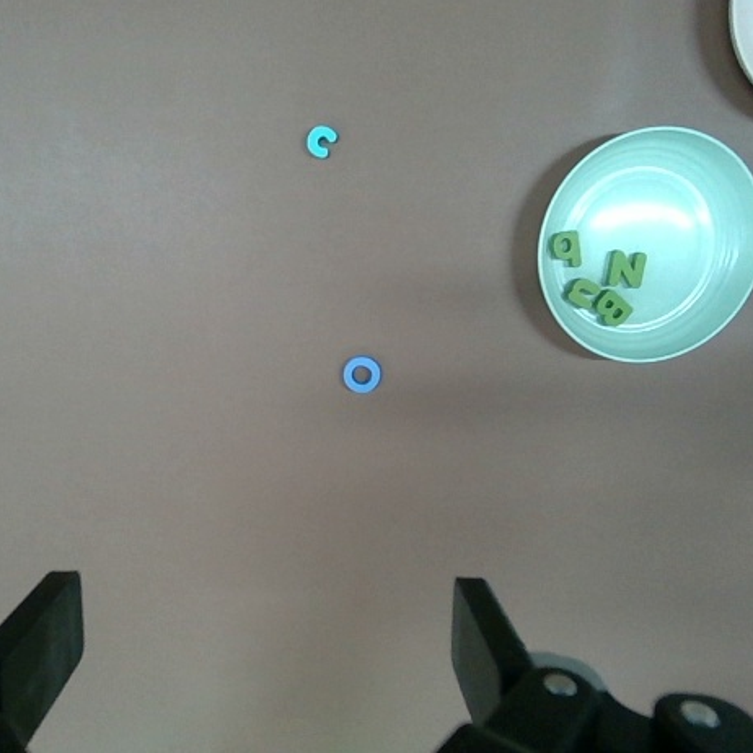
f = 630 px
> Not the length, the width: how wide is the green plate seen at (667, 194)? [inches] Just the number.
7.8
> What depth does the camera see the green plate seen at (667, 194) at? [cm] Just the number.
54.4
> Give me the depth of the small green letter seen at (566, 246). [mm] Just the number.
546
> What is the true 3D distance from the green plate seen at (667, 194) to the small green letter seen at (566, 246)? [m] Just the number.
0.099
